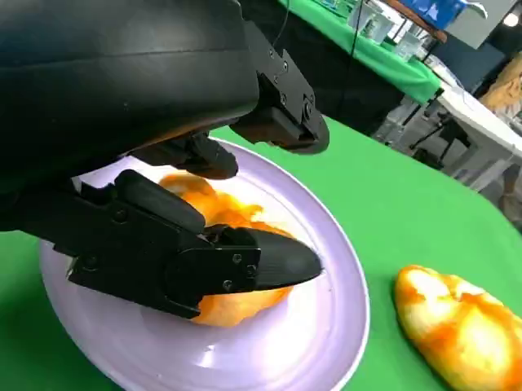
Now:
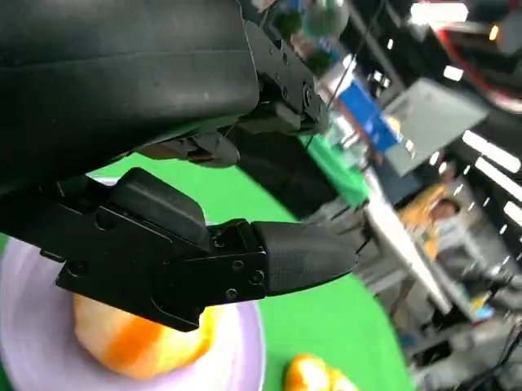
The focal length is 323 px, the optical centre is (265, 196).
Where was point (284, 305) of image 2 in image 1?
[373, 222]
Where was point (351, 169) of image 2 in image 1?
[410, 62]
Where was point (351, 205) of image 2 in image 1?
[421, 103]
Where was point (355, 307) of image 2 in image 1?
[457, 206]
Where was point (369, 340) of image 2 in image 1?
[484, 236]
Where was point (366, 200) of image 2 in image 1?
[439, 90]
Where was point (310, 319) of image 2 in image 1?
[407, 229]
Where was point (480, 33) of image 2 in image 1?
out of view
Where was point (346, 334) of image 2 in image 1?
[454, 236]
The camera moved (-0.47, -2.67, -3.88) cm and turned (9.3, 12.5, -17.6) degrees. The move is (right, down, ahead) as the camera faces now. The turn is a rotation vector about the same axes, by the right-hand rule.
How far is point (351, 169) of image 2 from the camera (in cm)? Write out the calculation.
Match in image 1: (410, 62)
Lens distortion: small
Corrected for the turn = (410, 62) rotated by (-9.3, -12.5, 17.6) degrees = (350, 161)
Disparity in y = 161 - 169 = -8 px, too small to triangulate
Estimated depth ~ 101.0 cm
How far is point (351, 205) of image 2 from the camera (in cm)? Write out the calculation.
Match in image 1: (421, 103)
Lens distortion: small
Corrected for the turn = (421, 103) rotated by (-9.3, -12.5, 17.6) degrees = (350, 198)
Disparity in y = 198 - 205 = -7 px, too small to triangulate
Estimated depth ~ 99.4 cm
